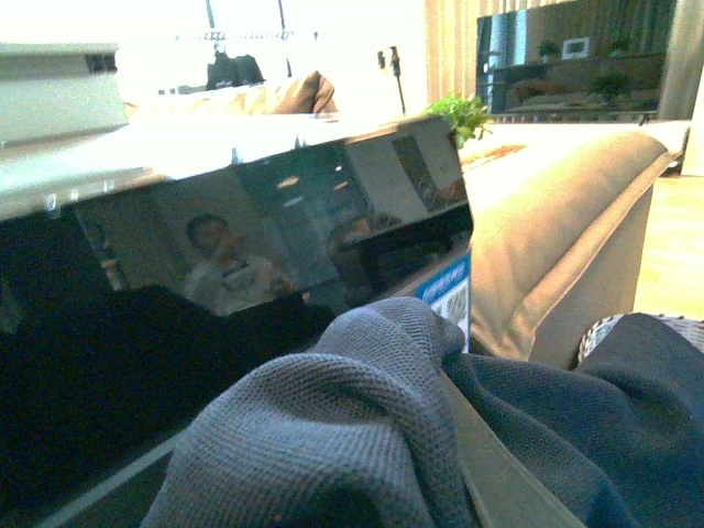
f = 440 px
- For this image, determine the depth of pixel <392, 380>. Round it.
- 6cm
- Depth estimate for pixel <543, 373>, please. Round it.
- 11cm
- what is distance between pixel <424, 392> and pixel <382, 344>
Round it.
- 1cm
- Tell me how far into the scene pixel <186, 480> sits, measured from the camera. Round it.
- 6cm
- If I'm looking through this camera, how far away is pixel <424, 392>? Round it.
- 7cm
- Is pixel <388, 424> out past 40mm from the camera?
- Yes
